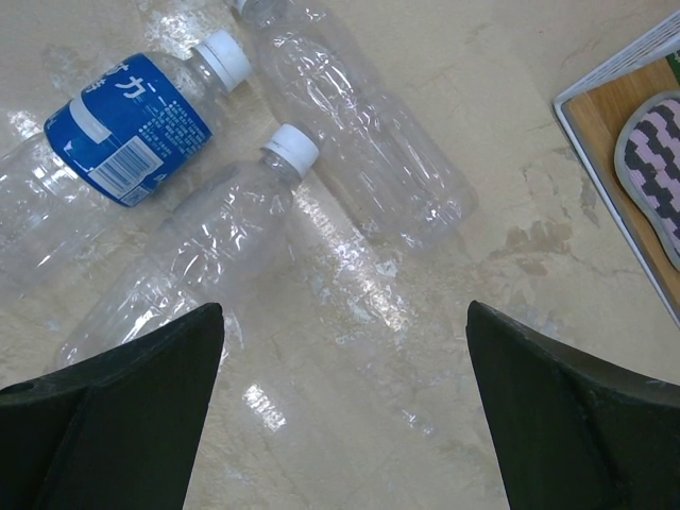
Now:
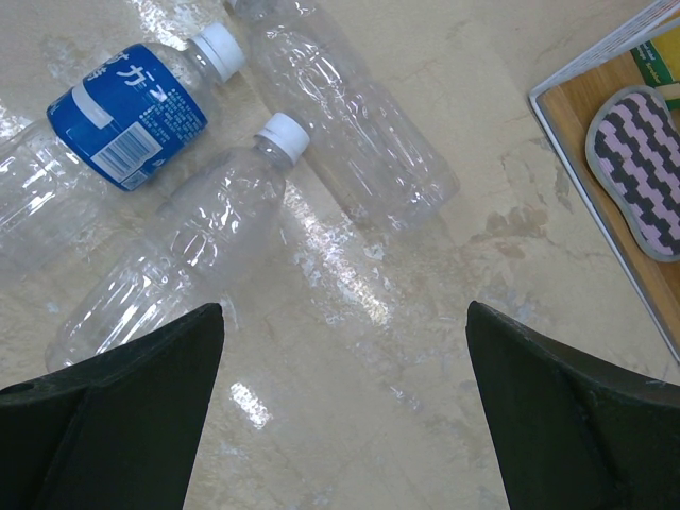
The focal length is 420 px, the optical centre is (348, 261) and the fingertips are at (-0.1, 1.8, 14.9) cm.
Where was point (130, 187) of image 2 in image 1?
[130, 203]
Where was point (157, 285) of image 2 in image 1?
[157, 307]
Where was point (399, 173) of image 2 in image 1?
[414, 189]
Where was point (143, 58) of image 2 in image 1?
[144, 69]
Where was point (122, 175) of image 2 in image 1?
[122, 191]
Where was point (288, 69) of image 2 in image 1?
[297, 78]
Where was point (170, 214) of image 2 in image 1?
[172, 231]
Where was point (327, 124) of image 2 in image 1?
[337, 136]
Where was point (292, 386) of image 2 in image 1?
[300, 408]
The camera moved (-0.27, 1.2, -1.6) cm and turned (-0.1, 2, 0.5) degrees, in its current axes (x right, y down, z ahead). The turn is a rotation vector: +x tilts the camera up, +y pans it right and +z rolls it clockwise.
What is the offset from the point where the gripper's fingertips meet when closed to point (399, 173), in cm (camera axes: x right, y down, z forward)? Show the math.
Match in image 1: (414, 189)
Lens distortion: small
Corrected for the turn = (414, 189) rotated by (0.1, -2, -0.5) degrees = (398, 188)
Shift in y = 188 - 173 = 15 px
Pixels from centre = 188 - 261 = -73 px
Depth = (focal length * move down - pixels from centre * move ahead) / shift = (420 * 1.2 - (-73) * (-1.6)) / 15 = (504 - 116.8) / 15 = 387.2 / 15 = 25.8 cm
Right of the camera = (x - centre x) * depth / focal length = (399 - 348) * 25.8 / 420 = 3.1 cm
Down from the camera = (y - centre y) * depth / focal length = (173 - 261) * 25.8 / 420 = -5.4 cm
From the fingertips = (right, down, depth) - fingertips = (3.1, -5.4, 25.8) - (-0.1, 1.8, 14.9) = (3.2, -7.2, 10.9) cm
Would the fingertips close on that exact spot? no
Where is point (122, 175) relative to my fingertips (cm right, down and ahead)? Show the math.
Match in image 1: (122, 191)
Lens distortion: small
Corrected for the turn = (122, 191) rotated by (0.1, -2, -0.5) degrees = (102, 191)
Shift in x = 102 - 122 = -20 px
Pixels from centre = 102 - 348 = -246 px
Depth = (focal length * move right - pixels from centre * move ahead) / shift = (420 * (-0.27) - (-246) * (-1.6)) / (-20) = (-113.4 - 393.6) / (-20) = -507 / (-20) = 25.4 cm
Right of the camera = (x - centre x) * depth / focal length = (122 - 348) * 25.4 / 420 = -13.7 cm
Down from the camera = (y - centre y) * depth / focal length = (175 - 261) * 25.4 / 420 = -5.2 cm
From the fingertips = (right, down, depth) - fingertips = (-13.7, -5.2, 25.4) - (-0.1, 1.8, 14.9) = (-13.6, -7.0, 10.5) cm
Would the fingertips close on that exact spot? no
